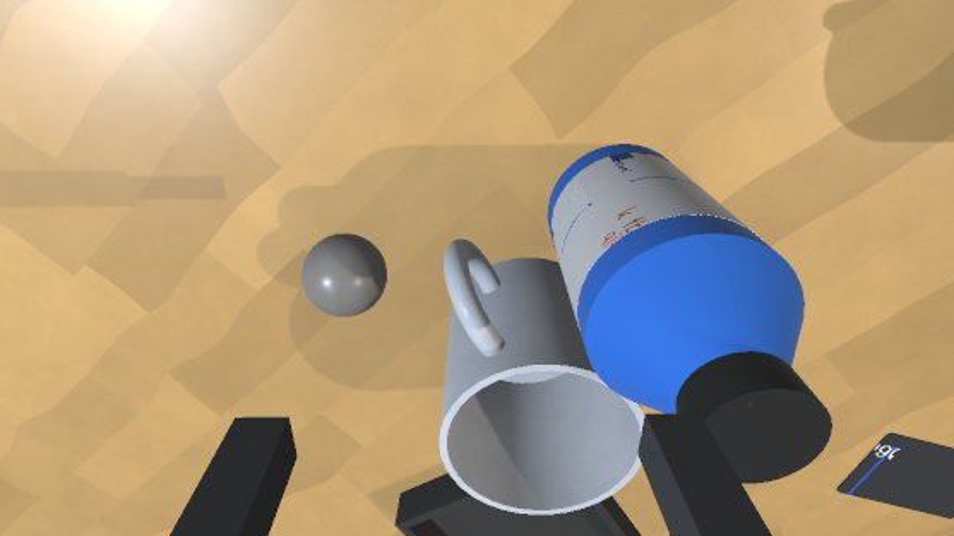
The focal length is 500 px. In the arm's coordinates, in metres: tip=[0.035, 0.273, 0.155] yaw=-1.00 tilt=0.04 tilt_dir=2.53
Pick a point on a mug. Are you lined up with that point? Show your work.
Mug: pixel (531, 415)
Going straight down, the gripper lands at: (474, 182)
Gap right in the picture: about 0.030 m
Gap up in the picture: about -0.119 m
Picture right, in the arm's axes = (cos(yaw), sin(yaw)) = (cos(-1.00), sin(-1.00)) = (0.540, -0.841)
Picture up, in the arm's axes = (-sin(yaw), cos(yaw)) = (0.841, 0.540)
Move = gap right * picture right + gap up * picture up = 0.030 * (0.540, -0.841) + (-0.119) * (0.841, 0.540) = (-0.084, -0.089) m
Goal = tip + move = (0.035, 0.273) + (-0.084, -0.089) = (-0.049, 0.184) m
Distance to move = sqrt((-0.084)^2 + (-0.089)^2) = 0.122 m
Lined up (within 0.02 m)? 0.122 >= 0.02, so no
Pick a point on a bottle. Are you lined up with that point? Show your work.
Bottle: pixel (685, 307)
Going straight down, the gripper lands at: (474, 182)
Gap right in the picture: about 0.057 m
Gap up in the picture: about 0.004 m
Picture right, in the arm's axes = (cos(yaw), sin(yaw)) = (cos(-1.00), sin(-1.00)) = (0.540, -0.841)
Picture up, in the arm's axes = (-sin(yaw), cos(yaw)) = (0.841, 0.540)
Move = gap right * picture right + gap up * picture up = 0.057 * (0.540, -0.841) + 0.004 * (0.841, 0.540) = (0.034, -0.046) m
Goal = tip + move = (0.035, 0.273) + (0.034, -0.046) = (0.069, 0.227) m
Distance to move = sqrt(0.034^2 + (-0.046)^2) = 0.057 m
Lined up (within 0.02 m)? 0.057 >= 0.02, so no
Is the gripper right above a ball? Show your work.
Ball: pixel (345, 274)
Going straight down, the gripper lands at: (474, 182)
Gap right in the picture: about -0.056 m
Gap up in the picture: about -0.030 m
Picture right, in the arm's axes = (cos(yaw), sin(yaw)) = (cos(-1.00), sin(-1.00)) = (0.540, -0.841)
Picture up, in the arm's axes = (-sin(yaw), cos(yaw)) = (0.841, 0.540)
Move = gap right * picture right + gap up * picture up = -0.056 * (0.540, -0.841) + (-0.030) * (0.841, 0.540) = (-0.055, 0.031) m
Goal = tip + move = (0.035, 0.273) + (-0.055, 0.031) = (-0.020, 0.304) m
Distance to move = sqrt((-0.055)^2 + 0.031^2) = 0.063 m
Lined up (within 0.02 m)? 0.063 >= 0.02, so no
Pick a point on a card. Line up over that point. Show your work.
Card: pixel (922, 476)
Going straight down, the gripper lands at: (474, 182)
Gap right in the picture: about 0.278 m
Gap up in the picture: about -0.192 m
Picture right, in the arm's axes = (cos(yaw), sin(yaw)) = (cos(-1.00), sin(-1.00)) = (0.540, -0.841)
Picture up, in the arm's axes = (-sin(yaw), cos(yaw)) = (0.841, 0.540)
Move = gap right * picture right + gap up * picture up = 0.278 * (0.540, -0.841) + (-0.192) * (0.841, 0.540) = (-0.011, -0.337) m
Goal = tip + move = (0.035, 0.273) + (-0.011, -0.337) = (0.024, -0.064) m
Distance to move = sqrt((-0.011)^2 + (-0.337)^2) = 0.337 m
Lined up before the move (within 0.02 m)? 0.337 >= 0.02, so no
